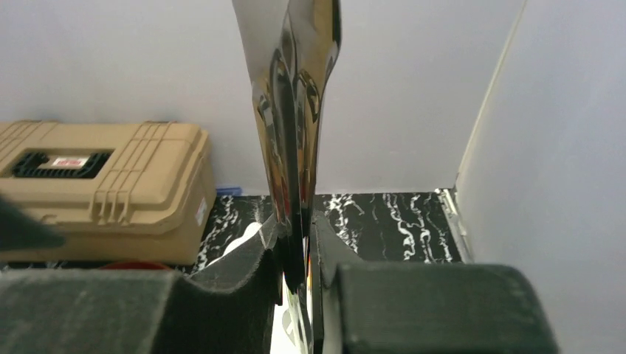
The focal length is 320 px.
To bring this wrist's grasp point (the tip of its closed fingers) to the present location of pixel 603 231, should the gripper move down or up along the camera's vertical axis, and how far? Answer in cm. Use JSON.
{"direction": "down", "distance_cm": 4.0}

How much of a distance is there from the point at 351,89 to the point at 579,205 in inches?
15.90

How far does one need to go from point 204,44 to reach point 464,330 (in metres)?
0.638

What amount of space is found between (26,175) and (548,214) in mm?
808

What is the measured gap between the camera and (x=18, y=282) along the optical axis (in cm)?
3.2

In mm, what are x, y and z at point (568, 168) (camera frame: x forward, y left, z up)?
(402, -323, 15)

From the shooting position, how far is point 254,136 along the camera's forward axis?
698 millimetres

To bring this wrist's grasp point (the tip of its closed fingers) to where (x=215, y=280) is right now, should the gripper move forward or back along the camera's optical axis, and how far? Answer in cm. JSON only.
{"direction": "back", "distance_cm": 11.0}

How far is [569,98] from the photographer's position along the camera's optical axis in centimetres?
40.2

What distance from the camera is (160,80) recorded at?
24.35 inches

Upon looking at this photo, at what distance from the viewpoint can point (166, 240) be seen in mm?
565

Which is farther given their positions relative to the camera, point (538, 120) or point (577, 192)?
point (538, 120)

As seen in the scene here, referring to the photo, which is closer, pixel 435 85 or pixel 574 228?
pixel 574 228

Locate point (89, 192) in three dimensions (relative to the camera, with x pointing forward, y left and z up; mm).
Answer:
(494, 349, -20)

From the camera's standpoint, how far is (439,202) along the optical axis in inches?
29.91

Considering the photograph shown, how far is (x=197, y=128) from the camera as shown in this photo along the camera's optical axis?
2.052ft

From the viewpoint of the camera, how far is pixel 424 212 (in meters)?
0.738

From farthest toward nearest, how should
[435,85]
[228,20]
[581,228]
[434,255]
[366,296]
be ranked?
[434,255]
[435,85]
[228,20]
[581,228]
[366,296]

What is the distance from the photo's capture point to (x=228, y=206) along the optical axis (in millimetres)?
757

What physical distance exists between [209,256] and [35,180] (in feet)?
1.048

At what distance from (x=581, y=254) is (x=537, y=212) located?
9.1 cm

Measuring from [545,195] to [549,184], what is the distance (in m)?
0.017

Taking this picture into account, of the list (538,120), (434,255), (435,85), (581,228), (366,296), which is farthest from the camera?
(434,255)

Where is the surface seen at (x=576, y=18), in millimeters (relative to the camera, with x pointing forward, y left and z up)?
(390, -324, 200)

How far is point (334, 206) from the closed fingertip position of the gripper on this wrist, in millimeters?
608

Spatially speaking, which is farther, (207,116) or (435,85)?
(207,116)

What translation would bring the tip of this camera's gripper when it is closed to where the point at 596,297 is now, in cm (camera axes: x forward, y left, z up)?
(21.2, -33.1, -11.6)
